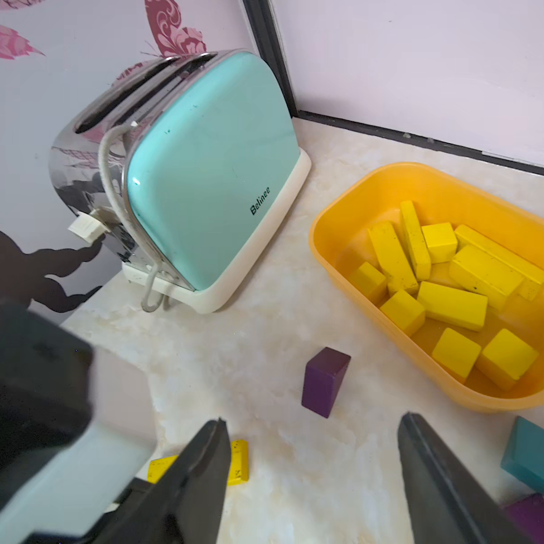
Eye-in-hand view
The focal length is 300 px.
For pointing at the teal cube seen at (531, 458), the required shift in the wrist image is down.
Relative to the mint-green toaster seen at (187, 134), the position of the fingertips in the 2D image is lower.
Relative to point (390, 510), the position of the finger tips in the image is higher.
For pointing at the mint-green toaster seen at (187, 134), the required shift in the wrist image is up.
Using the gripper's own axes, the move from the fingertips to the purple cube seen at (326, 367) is 1.0 cm right, 11.8 cm down and 14.8 cm forward.
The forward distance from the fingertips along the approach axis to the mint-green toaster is 23.9 cm.
